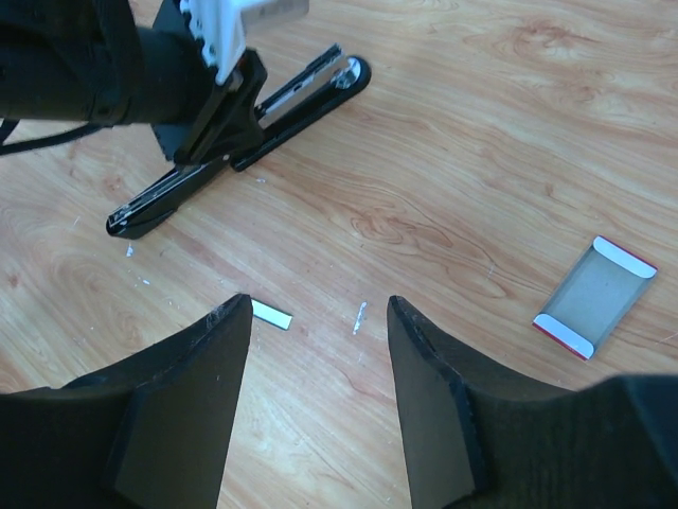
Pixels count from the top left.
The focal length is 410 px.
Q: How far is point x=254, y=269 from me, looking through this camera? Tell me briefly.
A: 362 millimeters or so.
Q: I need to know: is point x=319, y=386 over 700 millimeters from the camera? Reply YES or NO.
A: NO
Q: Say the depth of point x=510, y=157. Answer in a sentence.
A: I'd say 306 millimeters.
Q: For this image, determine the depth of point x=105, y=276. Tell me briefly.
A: Around 422 millimeters.
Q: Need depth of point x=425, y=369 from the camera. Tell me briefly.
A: Maybe 91 millimeters.
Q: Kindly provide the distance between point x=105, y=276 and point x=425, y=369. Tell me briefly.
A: approx 420 millimeters
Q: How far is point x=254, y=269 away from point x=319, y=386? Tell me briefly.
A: Just about 114 millimeters.
